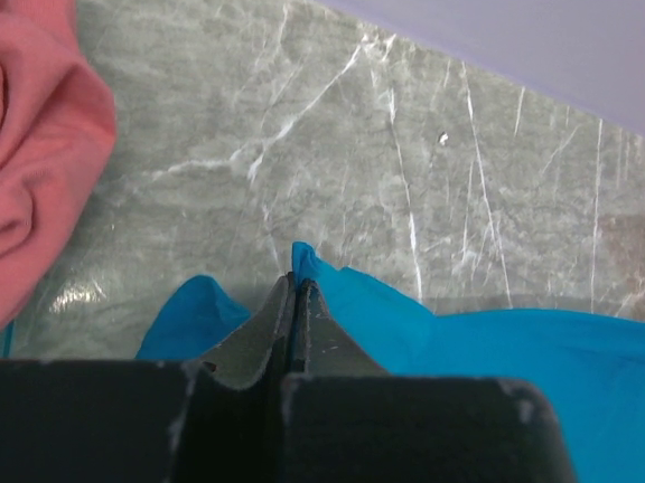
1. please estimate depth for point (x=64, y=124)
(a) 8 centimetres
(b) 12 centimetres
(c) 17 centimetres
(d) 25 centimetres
c
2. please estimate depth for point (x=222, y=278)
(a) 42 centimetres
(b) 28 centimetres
b
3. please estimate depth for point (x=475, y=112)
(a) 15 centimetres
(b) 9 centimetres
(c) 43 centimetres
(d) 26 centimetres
c
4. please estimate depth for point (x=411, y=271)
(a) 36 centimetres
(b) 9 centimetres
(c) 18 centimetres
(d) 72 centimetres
a
